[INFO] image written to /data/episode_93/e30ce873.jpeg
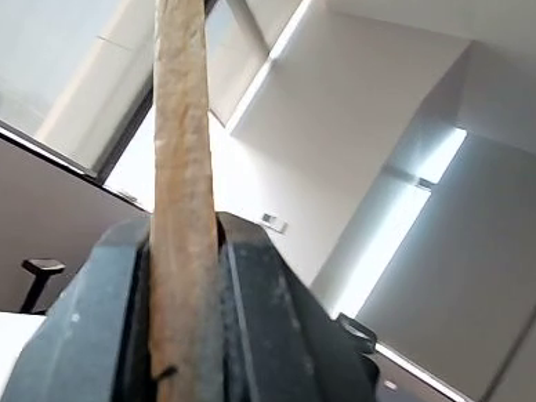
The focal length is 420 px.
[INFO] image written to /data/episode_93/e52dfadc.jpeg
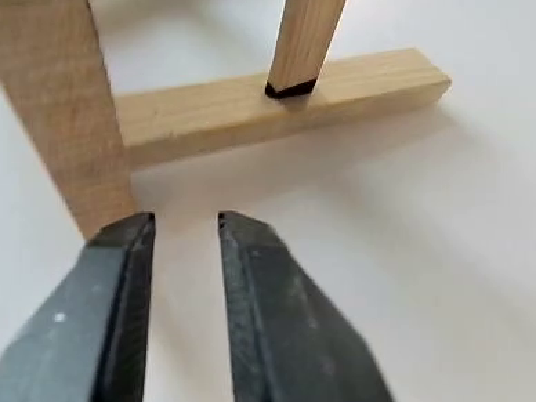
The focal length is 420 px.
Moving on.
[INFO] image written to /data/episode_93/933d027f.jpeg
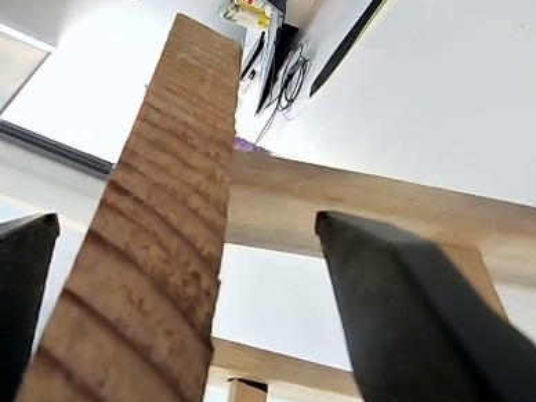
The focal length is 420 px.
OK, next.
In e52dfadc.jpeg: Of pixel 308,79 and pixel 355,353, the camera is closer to pixel 355,353.
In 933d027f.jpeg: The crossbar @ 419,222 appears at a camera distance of fourteen centimetres.
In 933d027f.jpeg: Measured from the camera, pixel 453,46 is thirty-nine centimetres away.
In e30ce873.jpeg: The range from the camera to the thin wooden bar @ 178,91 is nine centimetres.
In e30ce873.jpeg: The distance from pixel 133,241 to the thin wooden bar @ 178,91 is three centimetres.
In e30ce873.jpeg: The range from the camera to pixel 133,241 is eight centimetres.
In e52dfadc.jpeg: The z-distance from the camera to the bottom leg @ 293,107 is twenty-three centimetres.
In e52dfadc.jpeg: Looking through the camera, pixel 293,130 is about twenty-four centimetres away.
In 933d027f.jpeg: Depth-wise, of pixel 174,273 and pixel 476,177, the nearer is pixel 174,273.
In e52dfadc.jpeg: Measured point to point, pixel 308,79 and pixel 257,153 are five centimetres apart.
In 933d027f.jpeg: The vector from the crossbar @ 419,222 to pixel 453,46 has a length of thirty-one centimetres.
